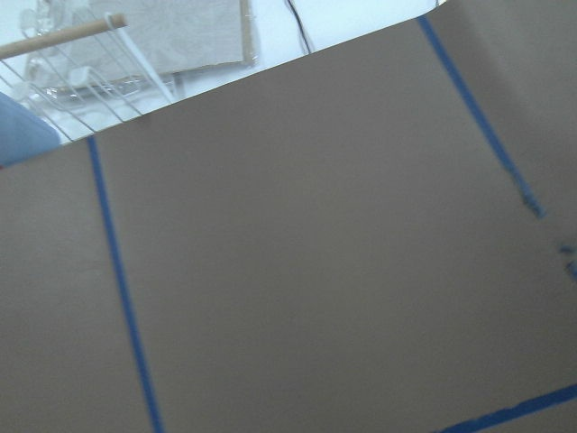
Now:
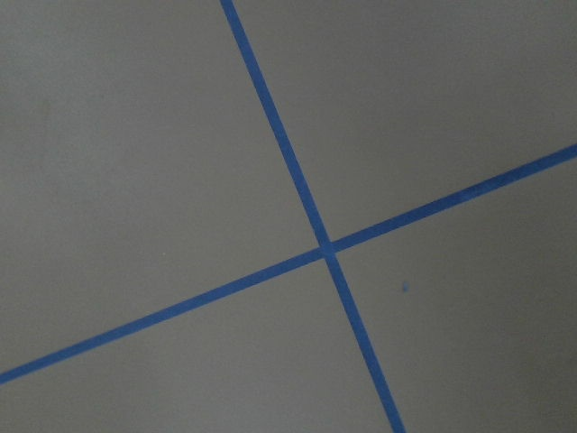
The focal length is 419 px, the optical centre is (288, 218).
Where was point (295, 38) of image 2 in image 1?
[156, 285]
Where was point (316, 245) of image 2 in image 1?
out of view
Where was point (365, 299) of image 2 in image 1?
out of view
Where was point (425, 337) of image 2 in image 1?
out of view
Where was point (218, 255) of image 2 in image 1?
out of view
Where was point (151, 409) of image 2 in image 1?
out of view
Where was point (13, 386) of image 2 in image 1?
out of view
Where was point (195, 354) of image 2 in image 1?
out of view
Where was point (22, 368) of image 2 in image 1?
out of view
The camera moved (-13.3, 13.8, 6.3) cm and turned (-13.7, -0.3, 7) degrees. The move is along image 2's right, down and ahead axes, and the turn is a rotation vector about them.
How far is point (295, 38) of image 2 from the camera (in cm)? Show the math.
Same point in image 1: (156, 285)
Lens distortion: small
With the camera's turn undone = (156, 285) rotated by (13.7, 0.3, -7) degrees = (163, 200)
Shift in y = 200 - 38 = 162 px
Pixels from centre = 200 - 218 = -18 px
Depth = (focal length * move down - pixels from centre * move ahead) / shift = (419 * 13.8 - (-18) * 6.3) / 162 = (5782.2 - (-113.4)) / 162 = 5895.6 / 162 = 36.4 cm
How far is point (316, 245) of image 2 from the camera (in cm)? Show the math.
Same point in image 1: out of view, so can't triangulate
Depth by eye ~ 35.3 cm
